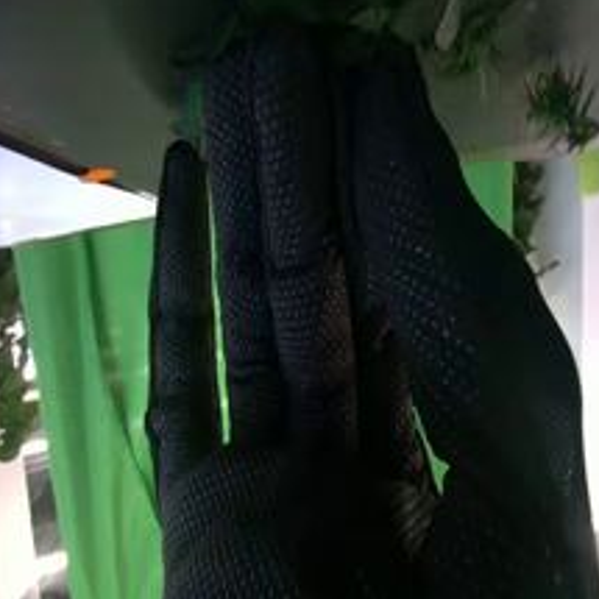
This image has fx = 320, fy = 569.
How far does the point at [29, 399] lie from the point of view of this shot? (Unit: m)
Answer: 2.544
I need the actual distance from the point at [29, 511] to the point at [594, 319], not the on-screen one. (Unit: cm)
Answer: 532.4
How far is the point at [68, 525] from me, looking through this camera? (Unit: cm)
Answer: 130.5
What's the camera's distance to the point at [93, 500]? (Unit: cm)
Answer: 130.1
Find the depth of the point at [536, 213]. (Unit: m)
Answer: 2.669
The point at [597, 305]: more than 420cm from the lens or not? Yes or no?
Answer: no
